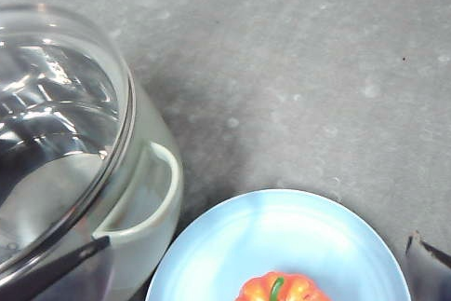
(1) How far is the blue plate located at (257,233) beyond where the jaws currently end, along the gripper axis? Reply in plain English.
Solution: The remaining forward travel before the fingers are even with the blue plate is 20.4 centimetres.
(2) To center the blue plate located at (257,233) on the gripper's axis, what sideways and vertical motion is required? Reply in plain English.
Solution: The alignment correction needed for the blue plate located at (257,233) in the tool frame is 0.3 centimetres left and 11.4 centimetres down.
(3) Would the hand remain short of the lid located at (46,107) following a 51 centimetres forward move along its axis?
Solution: no
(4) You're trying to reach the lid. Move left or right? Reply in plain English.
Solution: The lid lies to the gripper's left.
